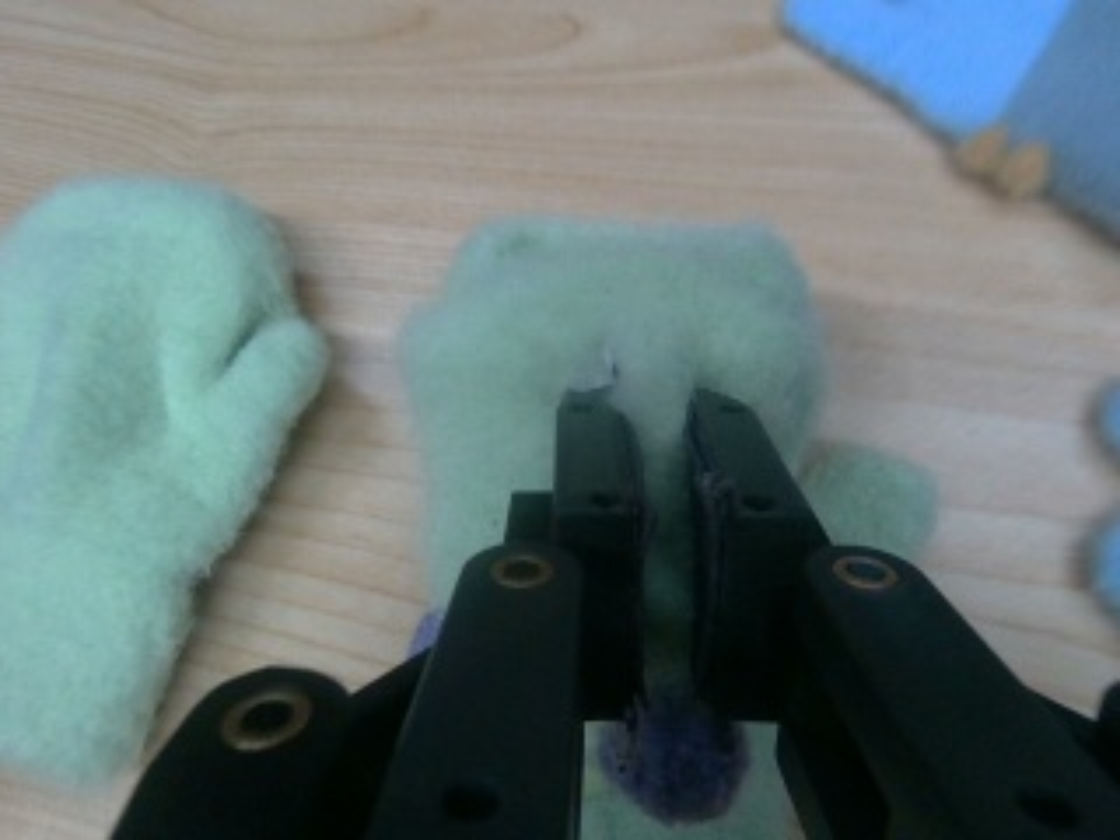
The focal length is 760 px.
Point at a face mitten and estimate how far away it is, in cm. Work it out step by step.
Pixel: (148, 365)
Endpoints: (6, 766), (200, 185)
Span in pixels = √((200 - 6)² + (766 - 185)²) = 613 px
Actual span ≈ 11.0 cm
Distance from the camera = focal length · actual span / span in pixels = 760 · 11.0 / 613 = 13.6 cm
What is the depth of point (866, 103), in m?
0.173
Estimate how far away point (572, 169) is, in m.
0.176
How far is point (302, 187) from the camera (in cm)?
18.4
